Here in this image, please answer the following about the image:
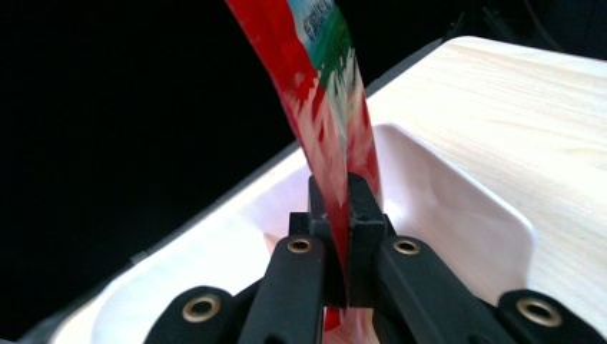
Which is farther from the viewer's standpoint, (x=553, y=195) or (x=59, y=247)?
(x=59, y=247)

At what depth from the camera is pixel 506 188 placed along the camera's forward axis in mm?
250

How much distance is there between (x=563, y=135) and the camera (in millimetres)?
260

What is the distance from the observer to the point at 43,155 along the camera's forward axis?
76.2 cm

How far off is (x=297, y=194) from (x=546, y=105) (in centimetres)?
24.6

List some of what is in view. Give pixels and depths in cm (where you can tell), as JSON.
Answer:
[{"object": "tray", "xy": [458, 208], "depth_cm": 24.1}, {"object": "packet", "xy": [325, 108]}]

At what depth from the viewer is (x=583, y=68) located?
0.295 m

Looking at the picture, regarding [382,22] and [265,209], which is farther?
[382,22]

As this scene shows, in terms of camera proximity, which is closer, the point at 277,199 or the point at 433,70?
the point at 277,199

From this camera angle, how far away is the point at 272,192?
0.761 feet

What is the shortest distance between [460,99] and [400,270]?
323 millimetres

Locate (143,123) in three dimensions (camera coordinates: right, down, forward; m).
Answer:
(-0.426, -0.128, 0.829)

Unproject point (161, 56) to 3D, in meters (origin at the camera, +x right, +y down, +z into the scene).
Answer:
(-0.349, -0.283, 0.761)

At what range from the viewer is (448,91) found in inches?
13.69

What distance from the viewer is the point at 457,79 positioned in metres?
0.353

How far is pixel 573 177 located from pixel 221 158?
2.935ft

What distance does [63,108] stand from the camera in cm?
72.7

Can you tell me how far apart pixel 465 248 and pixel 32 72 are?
0.871m
